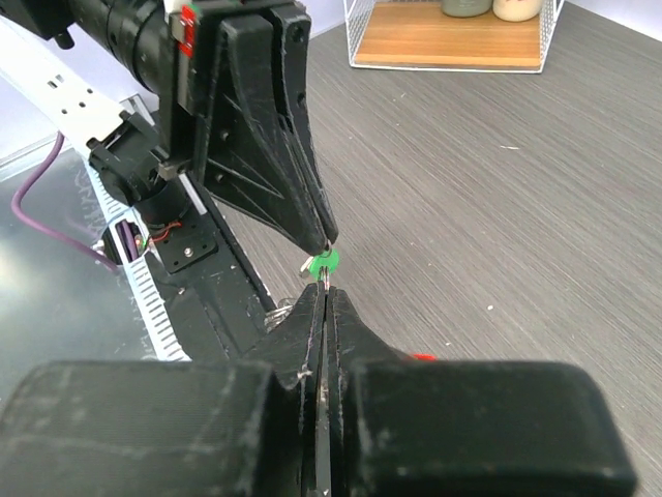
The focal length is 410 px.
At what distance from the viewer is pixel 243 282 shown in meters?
0.484

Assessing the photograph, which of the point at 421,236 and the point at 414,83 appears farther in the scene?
the point at 414,83

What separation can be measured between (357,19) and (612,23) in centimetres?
42.4

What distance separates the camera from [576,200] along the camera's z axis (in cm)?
48.1

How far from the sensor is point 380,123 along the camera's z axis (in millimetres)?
599

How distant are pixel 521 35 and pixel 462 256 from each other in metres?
0.425

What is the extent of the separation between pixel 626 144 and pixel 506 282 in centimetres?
26.6

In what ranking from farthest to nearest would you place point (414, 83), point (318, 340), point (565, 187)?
point (414, 83), point (565, 187), point (318, 340)

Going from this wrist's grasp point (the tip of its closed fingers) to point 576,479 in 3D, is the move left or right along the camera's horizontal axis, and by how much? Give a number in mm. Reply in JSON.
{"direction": "right", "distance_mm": 21}

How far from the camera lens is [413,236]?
1.595ft

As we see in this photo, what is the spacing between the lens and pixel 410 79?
644 millimetres

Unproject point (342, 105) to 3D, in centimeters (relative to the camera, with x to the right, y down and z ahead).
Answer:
(1.6, -22.4, 63.3)

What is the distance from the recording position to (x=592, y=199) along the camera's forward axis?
0.478 meters

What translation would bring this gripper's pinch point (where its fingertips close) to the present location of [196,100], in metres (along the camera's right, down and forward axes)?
(-0.061, -0.087, 0.039)

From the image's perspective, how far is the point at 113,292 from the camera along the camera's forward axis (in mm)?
500

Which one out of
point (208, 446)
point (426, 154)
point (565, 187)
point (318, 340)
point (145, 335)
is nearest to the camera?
point (208, 446)

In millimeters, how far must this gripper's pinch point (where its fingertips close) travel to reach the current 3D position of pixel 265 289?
338

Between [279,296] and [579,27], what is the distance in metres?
0.651

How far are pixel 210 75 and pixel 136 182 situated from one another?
0.986 ft

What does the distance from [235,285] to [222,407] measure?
464 mm

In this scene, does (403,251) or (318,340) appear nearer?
(318,340)

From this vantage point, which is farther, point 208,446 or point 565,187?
point 565,187

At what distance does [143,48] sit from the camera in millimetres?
205

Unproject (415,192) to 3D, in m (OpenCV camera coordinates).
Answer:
(0.106, -0.072, 0.522)

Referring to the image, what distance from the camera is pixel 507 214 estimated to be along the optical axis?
0.484 m

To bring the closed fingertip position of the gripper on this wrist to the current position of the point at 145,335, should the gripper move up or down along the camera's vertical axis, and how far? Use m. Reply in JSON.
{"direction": "down", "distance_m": 0.083}

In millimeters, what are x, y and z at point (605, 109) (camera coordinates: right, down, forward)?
(376, -191, 552)
